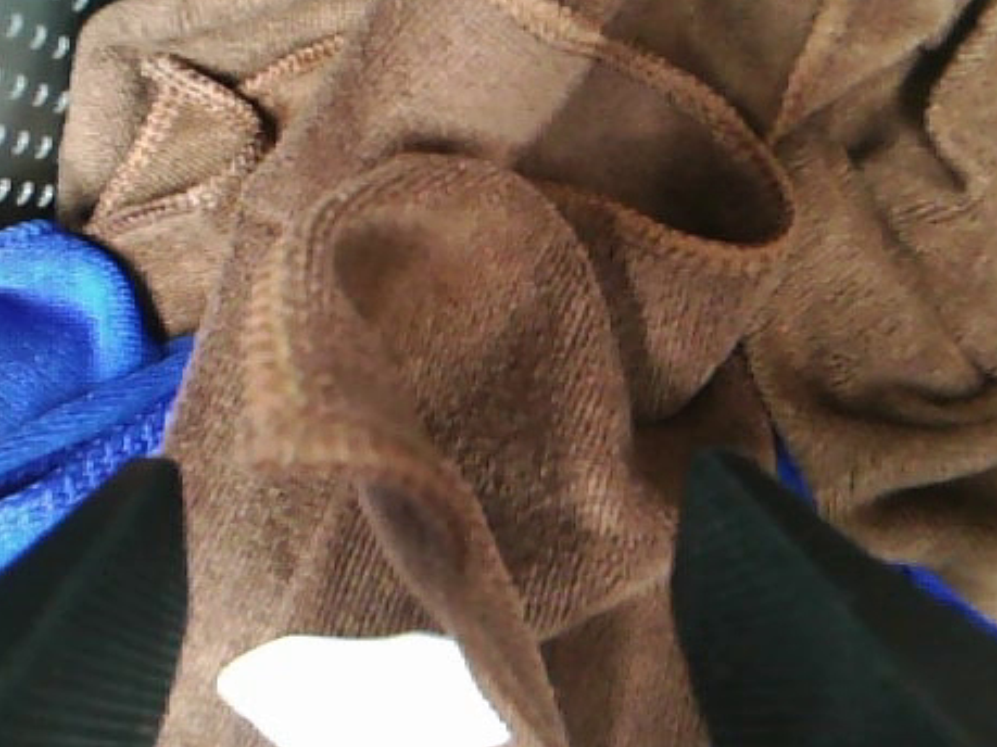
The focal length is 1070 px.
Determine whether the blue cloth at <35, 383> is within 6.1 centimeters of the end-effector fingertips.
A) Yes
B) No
B
